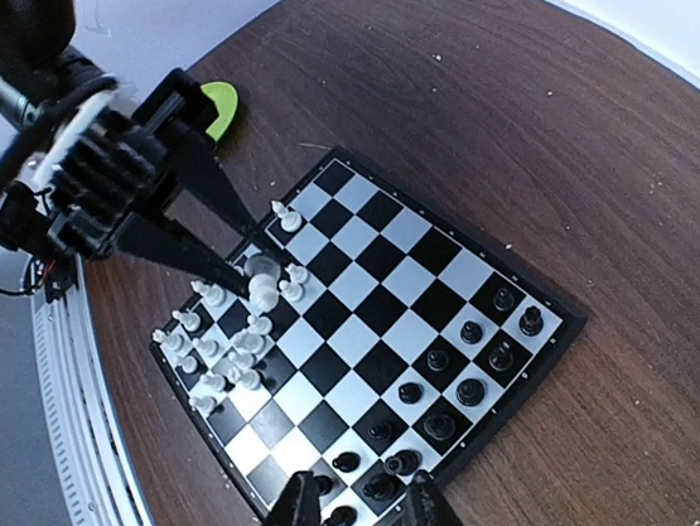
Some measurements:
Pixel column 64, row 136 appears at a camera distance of 9.3 cm.
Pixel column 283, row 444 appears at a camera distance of 31.0 cm.
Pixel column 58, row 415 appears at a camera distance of 42.6 cm.
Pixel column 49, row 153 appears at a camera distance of 9.2 cm.
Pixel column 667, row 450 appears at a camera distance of 22.4 cm.
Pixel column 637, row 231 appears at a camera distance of 29.4 cm.
